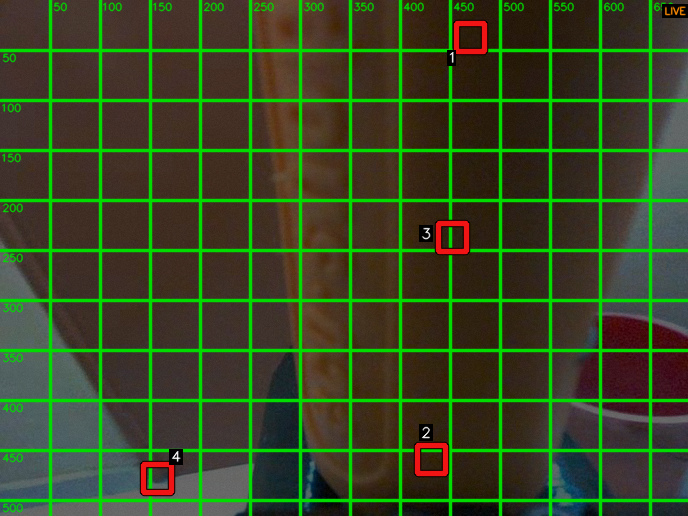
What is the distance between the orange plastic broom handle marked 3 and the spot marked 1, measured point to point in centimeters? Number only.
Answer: 2.0
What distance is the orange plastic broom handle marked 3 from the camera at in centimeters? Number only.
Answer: 5.0
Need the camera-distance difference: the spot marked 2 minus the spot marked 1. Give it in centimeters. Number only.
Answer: 2.2
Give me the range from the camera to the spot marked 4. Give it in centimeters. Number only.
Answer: 107.7
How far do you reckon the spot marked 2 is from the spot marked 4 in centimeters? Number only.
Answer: 123.8
